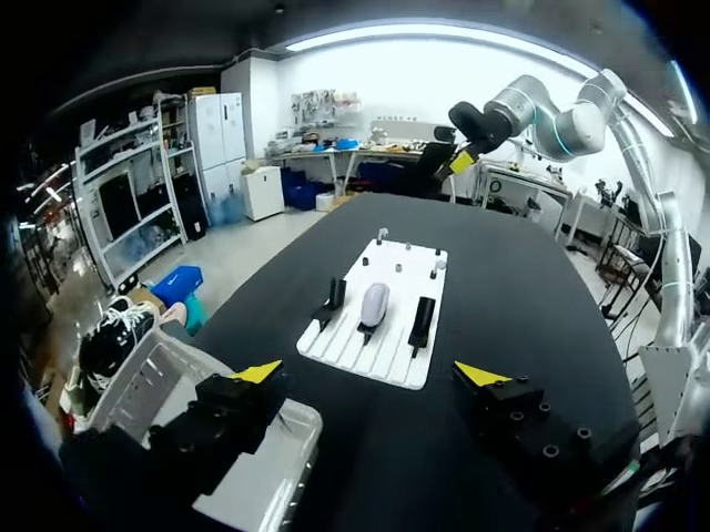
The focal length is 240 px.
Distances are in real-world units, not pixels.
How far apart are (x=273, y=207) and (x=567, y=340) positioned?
10.021ft

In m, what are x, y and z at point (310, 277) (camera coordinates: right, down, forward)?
(-0.106, -0.002, 0.400)

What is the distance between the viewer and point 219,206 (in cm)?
251.4

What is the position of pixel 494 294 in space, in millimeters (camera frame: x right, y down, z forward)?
(209, 26, 359)

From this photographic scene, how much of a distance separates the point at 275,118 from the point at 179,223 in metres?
2.231

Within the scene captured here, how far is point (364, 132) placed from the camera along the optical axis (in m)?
2.788

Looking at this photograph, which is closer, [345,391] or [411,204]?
[345,391]

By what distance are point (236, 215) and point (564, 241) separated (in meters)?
4.310

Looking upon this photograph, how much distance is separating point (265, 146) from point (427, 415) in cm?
392.3

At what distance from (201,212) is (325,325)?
10.619 ft

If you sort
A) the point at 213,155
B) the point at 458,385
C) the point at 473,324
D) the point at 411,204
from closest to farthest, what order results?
the point at 458,385
the point at 473,324
the point at 411,204
the point at 213,155

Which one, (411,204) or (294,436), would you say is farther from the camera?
(411,204)

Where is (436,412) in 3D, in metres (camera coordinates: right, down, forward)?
(0.068, 0.139, 0.207)

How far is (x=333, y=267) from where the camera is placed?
0.423 m

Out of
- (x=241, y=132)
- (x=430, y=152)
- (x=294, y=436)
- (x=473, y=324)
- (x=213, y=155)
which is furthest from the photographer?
(x=241, y=132)

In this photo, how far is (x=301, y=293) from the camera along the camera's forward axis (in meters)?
0.366

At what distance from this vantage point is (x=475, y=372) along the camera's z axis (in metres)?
0.086

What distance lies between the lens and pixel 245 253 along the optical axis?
79.71 inches

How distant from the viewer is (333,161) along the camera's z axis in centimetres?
266.8

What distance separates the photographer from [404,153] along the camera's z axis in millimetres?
2321

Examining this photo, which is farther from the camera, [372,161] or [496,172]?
[372,161]

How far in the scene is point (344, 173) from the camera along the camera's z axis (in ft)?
9.815

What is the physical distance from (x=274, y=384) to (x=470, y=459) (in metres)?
0.203
